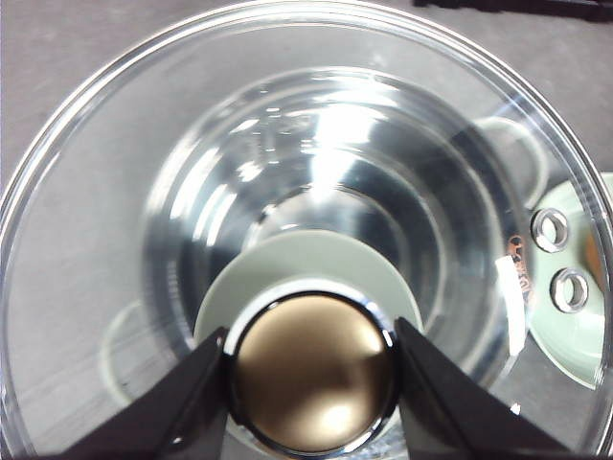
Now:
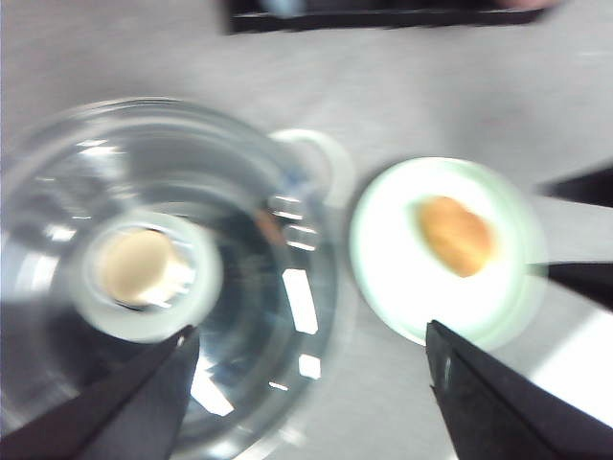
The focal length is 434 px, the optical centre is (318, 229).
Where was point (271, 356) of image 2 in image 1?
hidden
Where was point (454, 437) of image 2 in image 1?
on the gripper
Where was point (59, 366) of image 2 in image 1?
hidden
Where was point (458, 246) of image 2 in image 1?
out of view
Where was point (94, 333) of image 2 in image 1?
hidden
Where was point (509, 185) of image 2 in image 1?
out of view
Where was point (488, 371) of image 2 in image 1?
on the gripper
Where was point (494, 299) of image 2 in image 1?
out of view
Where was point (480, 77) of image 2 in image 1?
out of view
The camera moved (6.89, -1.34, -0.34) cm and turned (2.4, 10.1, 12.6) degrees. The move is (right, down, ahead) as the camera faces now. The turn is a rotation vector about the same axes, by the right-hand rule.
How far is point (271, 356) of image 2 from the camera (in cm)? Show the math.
Match in image 1: hidden, so can't triangulate
Depth by eye ≈ 35.2 cm
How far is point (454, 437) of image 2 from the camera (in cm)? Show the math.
Match in image 1: it moves with the camera, so can't triangulate
Depth by eye ≈ 10.8 cm
